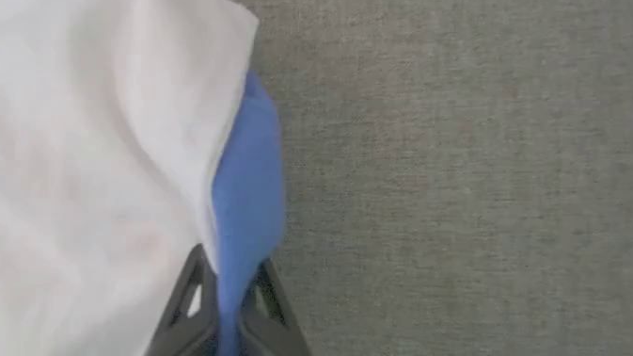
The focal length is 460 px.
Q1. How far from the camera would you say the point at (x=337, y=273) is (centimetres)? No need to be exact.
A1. Maybe 15 cm.

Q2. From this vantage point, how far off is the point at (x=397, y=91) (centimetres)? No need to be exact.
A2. Roughly 16 cm from the viewpoint.

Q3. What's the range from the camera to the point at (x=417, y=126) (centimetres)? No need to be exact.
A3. 16 cm.

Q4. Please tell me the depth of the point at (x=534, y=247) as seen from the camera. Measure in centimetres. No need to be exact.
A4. Somewhere near 15 cm.

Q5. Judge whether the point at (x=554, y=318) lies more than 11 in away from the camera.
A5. No.

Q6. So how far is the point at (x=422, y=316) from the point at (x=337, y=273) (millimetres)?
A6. Roughly 29 mm in a straight line.

